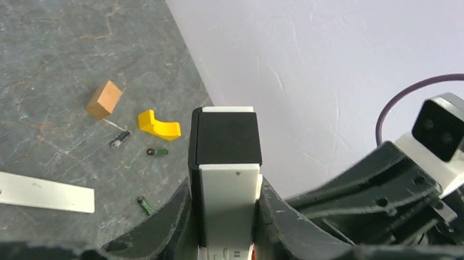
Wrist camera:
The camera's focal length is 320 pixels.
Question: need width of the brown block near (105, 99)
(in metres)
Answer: 0.031 metres or so.

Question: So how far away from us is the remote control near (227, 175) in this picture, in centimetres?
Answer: The depth is 10.0 centimetres.

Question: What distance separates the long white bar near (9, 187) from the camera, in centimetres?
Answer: Maybe 29.0 centimetres.

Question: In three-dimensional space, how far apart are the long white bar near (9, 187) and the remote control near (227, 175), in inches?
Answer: Best guess: 11.0 inches.

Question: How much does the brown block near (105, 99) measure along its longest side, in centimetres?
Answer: Looks like 5.3 centimetres.

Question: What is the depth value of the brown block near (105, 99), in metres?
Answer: Somewhere near 0.412 metres.

